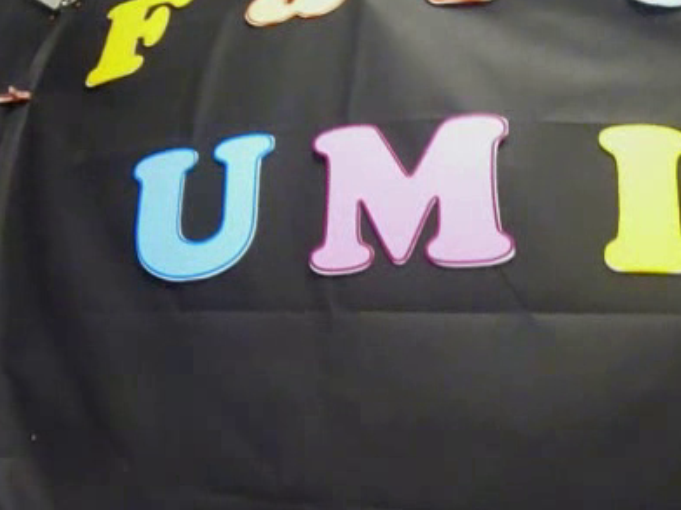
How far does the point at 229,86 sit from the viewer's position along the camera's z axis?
1194mm

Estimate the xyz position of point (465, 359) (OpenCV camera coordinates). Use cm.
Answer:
(21.6, 20.8, 94.4)

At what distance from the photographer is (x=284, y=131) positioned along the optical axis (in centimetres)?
113.2

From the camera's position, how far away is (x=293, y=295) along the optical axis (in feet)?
3.498

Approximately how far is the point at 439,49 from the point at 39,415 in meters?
1.319

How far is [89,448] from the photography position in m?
1.174

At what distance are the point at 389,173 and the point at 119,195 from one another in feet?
2.102

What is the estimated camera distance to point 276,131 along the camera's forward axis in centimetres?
113.8

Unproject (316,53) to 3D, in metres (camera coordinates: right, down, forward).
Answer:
(-0.082, -0.498, 1.147)

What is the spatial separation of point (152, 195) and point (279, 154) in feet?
1.038

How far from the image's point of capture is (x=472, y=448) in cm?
91.3

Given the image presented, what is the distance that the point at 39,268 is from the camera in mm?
1271

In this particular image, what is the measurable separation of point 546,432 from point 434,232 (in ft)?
1.494

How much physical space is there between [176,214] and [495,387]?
2.517 feet

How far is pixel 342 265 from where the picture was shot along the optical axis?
3.419 feet

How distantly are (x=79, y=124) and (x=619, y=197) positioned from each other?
1.295 m

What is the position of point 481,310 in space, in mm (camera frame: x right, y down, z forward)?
(244, 110, 950)

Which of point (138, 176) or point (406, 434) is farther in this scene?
point (138, 176)

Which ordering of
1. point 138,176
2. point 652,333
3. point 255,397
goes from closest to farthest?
point 652,333, point 255,397, point 138,176

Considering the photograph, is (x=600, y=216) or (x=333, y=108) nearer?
(x=600, y=216)

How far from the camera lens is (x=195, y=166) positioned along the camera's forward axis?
118.3 cm

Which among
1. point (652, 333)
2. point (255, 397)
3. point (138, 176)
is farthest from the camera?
point (138, 176)

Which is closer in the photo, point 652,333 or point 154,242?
point 652,333
